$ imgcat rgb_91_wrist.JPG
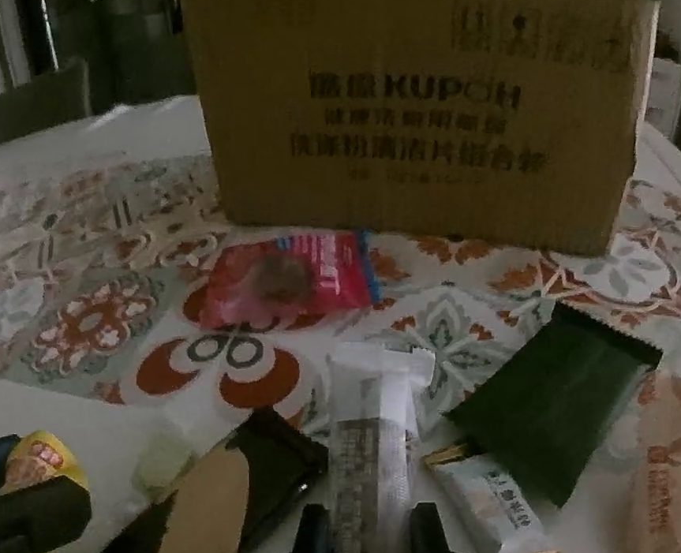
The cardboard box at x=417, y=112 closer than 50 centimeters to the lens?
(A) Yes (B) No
(A) Yes

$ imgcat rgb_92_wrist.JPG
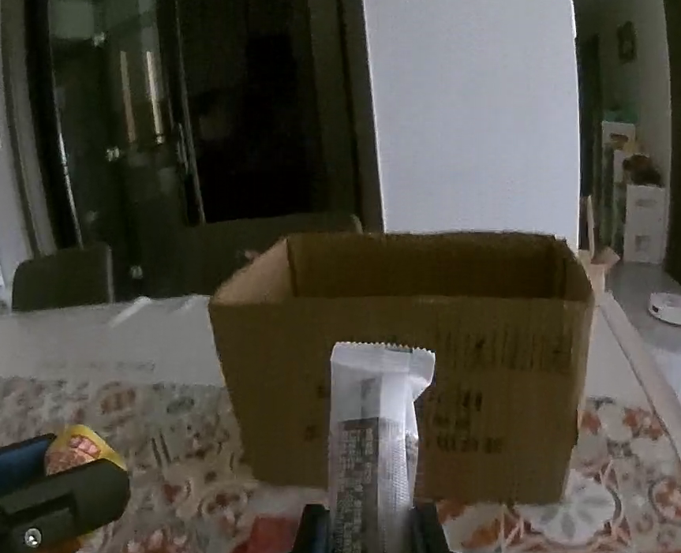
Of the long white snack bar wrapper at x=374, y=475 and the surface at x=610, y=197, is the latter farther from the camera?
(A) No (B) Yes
(B) Yes

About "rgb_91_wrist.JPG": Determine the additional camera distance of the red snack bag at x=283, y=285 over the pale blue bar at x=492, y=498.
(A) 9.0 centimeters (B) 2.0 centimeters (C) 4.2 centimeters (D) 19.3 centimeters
(A) 9.0 centimeters

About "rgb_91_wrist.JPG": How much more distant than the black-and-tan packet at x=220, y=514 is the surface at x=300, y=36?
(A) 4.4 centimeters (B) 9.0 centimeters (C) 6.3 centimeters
(B) 9.0 centimeters

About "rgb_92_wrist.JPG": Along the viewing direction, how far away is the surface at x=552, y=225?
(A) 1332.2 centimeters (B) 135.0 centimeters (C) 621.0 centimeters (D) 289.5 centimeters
(B) 135.0 centimeters

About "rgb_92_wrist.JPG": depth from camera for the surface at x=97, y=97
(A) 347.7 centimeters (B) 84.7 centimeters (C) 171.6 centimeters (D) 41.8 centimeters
(C) 171.6 centimeters

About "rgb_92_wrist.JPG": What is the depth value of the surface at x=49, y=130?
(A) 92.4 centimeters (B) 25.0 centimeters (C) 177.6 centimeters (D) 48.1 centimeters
(C) 177.6 centimeters

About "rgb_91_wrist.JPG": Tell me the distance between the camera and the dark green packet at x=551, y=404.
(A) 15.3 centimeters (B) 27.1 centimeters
(A) 15.3 centimeters

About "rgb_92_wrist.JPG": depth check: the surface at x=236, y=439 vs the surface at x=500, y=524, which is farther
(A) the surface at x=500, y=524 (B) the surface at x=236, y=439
(B) the surface at x=236, y=439

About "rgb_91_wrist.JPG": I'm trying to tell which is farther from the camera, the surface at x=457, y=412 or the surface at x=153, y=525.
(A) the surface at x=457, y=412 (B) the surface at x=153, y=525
(A) the surface at x=457, y=412

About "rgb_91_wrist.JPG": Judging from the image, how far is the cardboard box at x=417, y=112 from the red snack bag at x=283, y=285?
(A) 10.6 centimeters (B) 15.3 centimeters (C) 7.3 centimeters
(A) 10.6 centimeters

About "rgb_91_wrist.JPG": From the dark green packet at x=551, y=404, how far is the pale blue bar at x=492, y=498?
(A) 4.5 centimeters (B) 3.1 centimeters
(A) 4.5 centimeters

